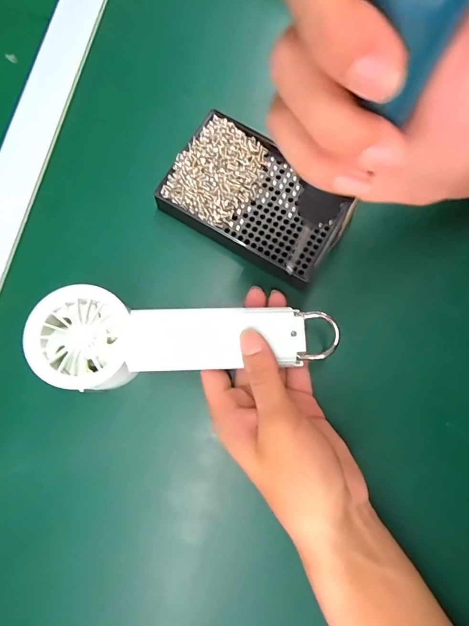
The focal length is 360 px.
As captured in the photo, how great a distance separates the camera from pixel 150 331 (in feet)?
0.810

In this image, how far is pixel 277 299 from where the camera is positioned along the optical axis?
0.272 m

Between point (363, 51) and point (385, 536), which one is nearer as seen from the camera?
point (363, 51)

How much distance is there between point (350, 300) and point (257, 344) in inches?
4.65

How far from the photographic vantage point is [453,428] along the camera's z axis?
0.272 m

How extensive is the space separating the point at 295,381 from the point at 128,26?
412mm

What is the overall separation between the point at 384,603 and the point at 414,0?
25.8cm

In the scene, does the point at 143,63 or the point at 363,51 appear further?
the point at 143,63

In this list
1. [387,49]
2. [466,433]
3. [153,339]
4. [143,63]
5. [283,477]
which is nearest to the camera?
[387,49]

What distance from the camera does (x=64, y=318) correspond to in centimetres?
22.9

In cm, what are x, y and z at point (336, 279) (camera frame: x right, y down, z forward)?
(8.7, -2.9, 31.0)

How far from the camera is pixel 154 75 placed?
1.303 feet

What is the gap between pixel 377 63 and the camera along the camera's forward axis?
0.099m

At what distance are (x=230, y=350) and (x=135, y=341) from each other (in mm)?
64

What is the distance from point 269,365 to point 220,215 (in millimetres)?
129

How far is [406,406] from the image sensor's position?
0.280m

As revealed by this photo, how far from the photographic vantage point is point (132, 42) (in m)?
0.393

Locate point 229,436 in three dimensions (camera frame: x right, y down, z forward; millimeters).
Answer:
(-3, 75, 222)

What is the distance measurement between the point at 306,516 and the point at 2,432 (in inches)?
12.14

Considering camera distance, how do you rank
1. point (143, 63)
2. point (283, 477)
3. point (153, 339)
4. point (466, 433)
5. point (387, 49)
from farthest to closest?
point (143, 63) > point (466, 433) > point (153, 339) > point (283, 477) > point (387, 49)

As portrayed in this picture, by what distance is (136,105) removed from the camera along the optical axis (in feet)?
1.295

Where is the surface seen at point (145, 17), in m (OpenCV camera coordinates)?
(-0.096, -0.319, 0.391)

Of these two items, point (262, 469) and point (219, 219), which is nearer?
point (262, 469)
